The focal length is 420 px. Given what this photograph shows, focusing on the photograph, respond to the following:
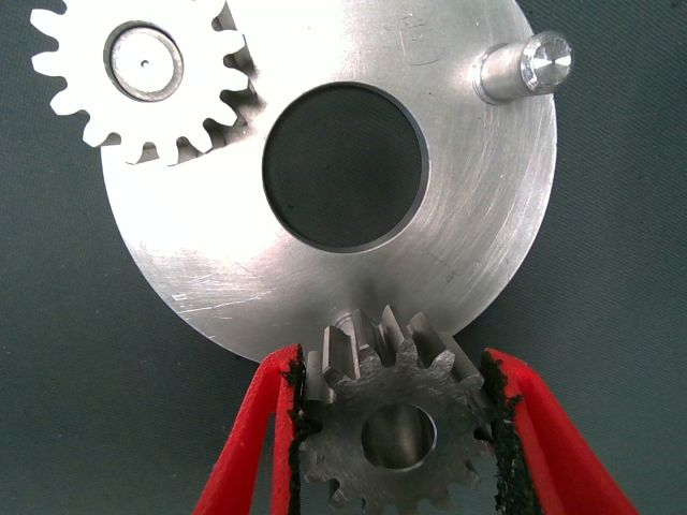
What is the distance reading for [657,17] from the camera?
138mm

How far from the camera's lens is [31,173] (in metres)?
0.12

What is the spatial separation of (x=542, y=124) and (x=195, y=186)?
0.359 feet

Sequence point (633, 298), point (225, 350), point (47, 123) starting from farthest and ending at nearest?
point (633, 298) > point (225, 350) > point (47, 123)

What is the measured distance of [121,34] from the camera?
88mm

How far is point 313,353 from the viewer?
0.10 meters

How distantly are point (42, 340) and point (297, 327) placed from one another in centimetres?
8.1

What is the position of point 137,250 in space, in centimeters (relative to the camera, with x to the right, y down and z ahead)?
(-6.3, -0.3, 12.3)

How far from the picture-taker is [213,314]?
0.435ft

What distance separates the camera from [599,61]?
13.8 cm

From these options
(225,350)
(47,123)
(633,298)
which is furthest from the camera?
(633,298)

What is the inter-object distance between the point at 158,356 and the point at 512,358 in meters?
0.11

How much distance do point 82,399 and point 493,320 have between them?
0.15 meters

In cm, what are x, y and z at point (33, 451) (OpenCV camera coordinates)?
(-10.8, 6.5, 14.1)

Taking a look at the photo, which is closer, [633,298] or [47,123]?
[47,123]

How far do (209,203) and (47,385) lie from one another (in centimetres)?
8.4

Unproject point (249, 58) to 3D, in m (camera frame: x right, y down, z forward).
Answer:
(-0.027, -0.055, 0.111)

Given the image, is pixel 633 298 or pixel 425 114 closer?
pixel 425 114

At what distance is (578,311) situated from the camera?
16.4cm

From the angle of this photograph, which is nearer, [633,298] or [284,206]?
[284,206]

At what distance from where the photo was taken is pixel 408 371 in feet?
0.28

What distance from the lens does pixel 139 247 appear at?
12.3 cm
